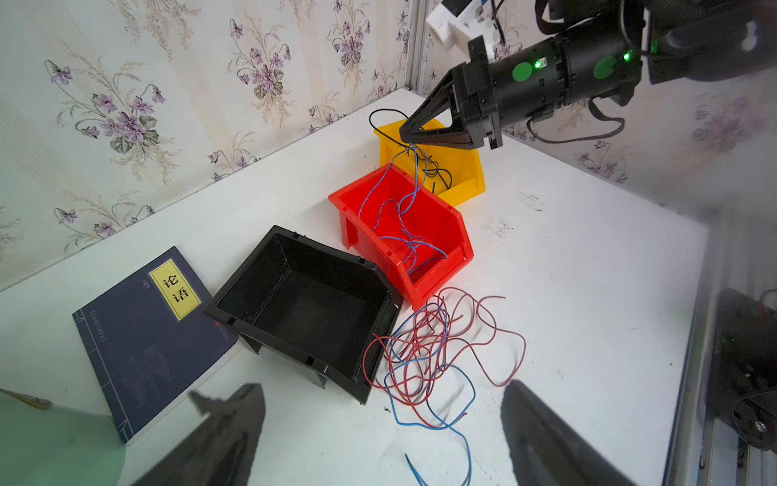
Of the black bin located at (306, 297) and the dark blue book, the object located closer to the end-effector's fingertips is the black bin.
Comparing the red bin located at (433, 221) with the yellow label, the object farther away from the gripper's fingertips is the yellow label.
